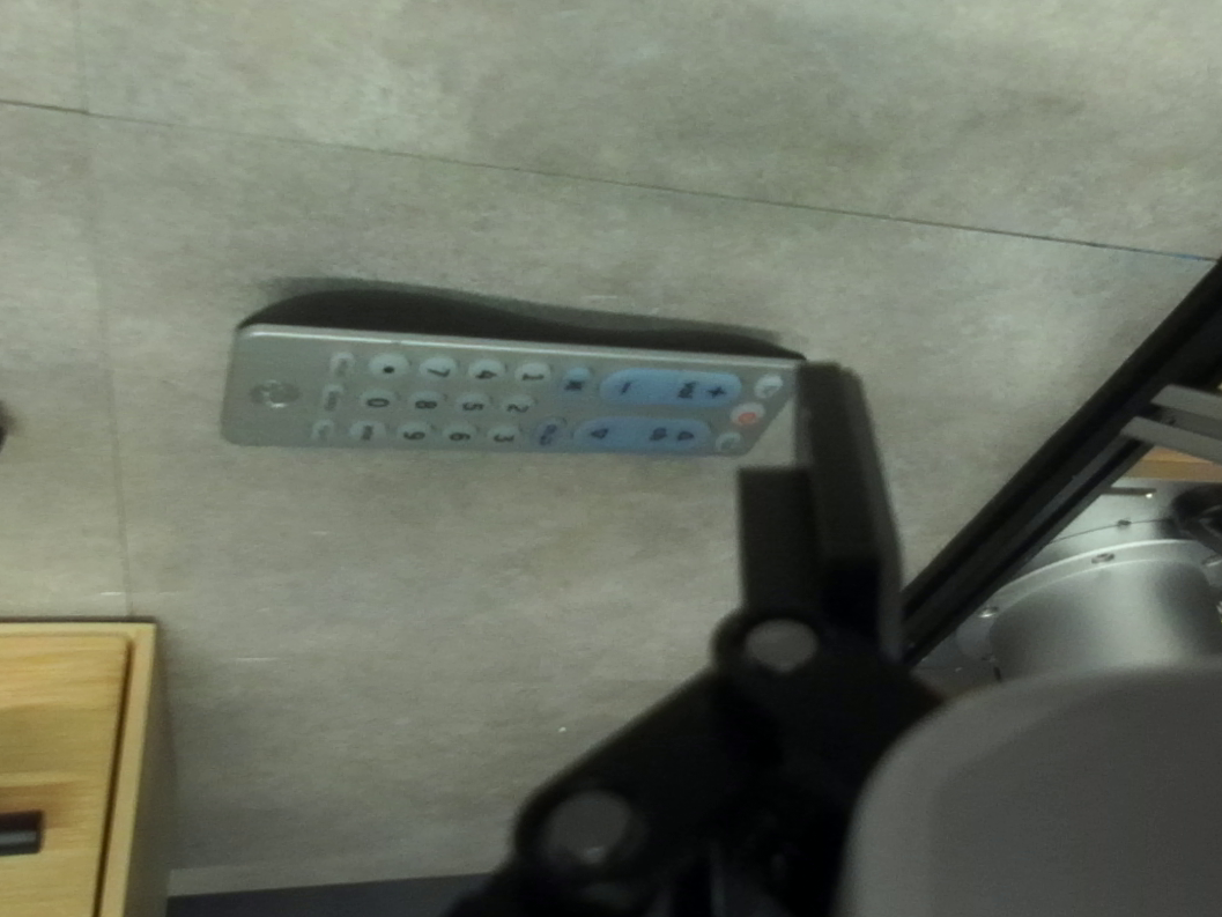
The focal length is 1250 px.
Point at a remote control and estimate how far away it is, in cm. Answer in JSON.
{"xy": [371, 368], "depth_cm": 30.3}
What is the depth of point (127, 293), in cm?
30.6
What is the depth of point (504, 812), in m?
0.700
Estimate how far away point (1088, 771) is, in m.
0.078
